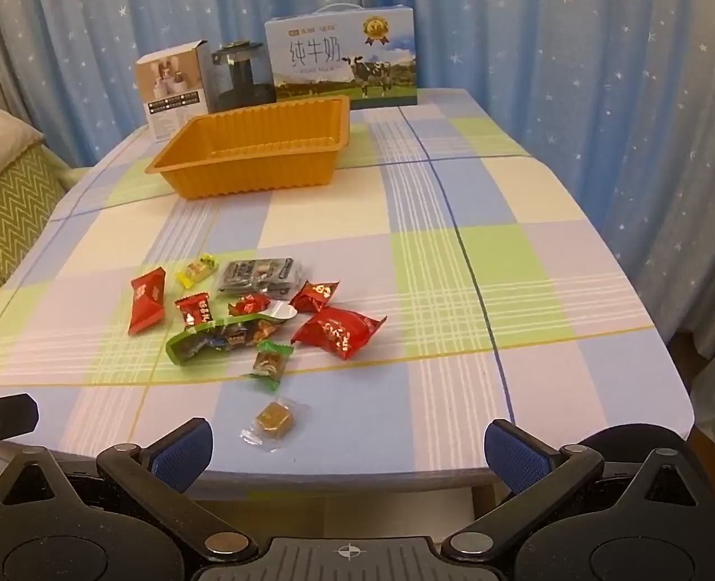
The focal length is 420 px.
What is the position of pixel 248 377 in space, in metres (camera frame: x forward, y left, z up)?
(0.324, 0.088, -0.070)

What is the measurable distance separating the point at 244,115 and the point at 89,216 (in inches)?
11.99

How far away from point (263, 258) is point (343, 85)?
1.592 feet

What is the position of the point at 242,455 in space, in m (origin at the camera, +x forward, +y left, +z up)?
(0.274, 0.082, -0.117)

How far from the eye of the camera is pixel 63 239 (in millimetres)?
533

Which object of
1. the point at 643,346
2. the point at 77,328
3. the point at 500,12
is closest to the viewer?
the point at 643,346

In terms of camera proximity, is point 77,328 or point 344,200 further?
point 344,200

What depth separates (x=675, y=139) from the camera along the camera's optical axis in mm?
816

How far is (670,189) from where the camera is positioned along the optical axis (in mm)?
902

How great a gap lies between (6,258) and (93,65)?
0.713 m

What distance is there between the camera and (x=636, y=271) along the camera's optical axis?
1.112 m

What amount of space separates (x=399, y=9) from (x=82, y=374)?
2.514ft

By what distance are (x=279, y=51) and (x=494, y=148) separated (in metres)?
0.437

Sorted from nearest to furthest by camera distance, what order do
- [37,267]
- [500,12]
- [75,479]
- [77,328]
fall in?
[75,479], [77,328], [37,267], [500,12]

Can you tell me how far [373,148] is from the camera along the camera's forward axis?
0.626 meters

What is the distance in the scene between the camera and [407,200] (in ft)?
1.658

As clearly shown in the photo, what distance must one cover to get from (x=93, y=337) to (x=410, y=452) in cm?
33.6

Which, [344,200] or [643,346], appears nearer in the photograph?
[643,346]

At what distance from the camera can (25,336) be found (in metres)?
0.382

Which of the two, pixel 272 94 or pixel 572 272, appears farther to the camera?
pixel 272 94

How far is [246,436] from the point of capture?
0.928 feet

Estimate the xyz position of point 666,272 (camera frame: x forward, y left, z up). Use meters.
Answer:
(1.012, -0.932, 0.074)

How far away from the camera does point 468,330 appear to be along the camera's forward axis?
13.58 inches
